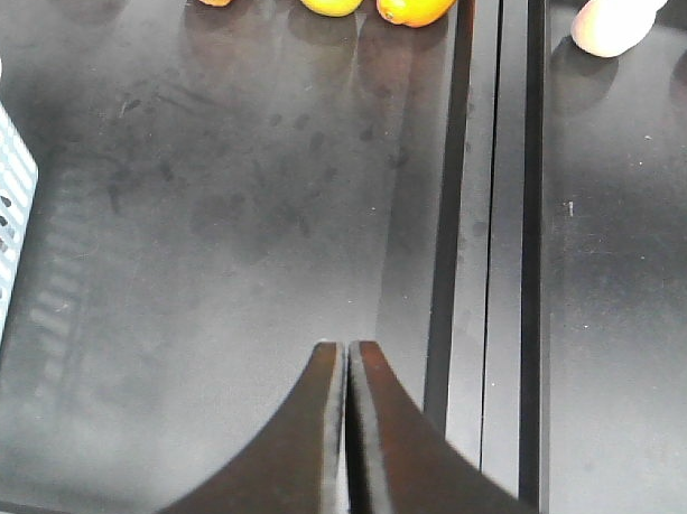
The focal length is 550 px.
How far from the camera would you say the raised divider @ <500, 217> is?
453 mm.
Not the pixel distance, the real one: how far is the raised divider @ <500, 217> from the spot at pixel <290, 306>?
189 mm.
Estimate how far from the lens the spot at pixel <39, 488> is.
400 mm.
